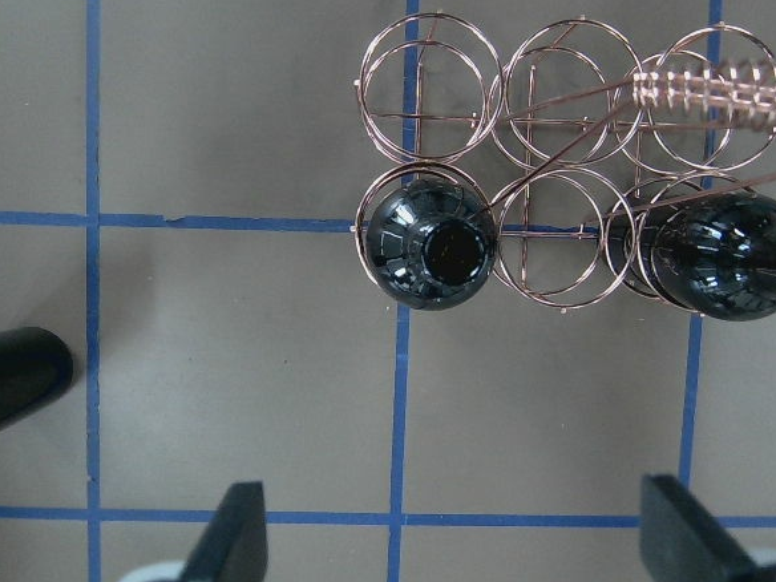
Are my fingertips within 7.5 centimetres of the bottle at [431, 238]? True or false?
False
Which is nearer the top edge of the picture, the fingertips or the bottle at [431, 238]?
The bottle at [431, 238]
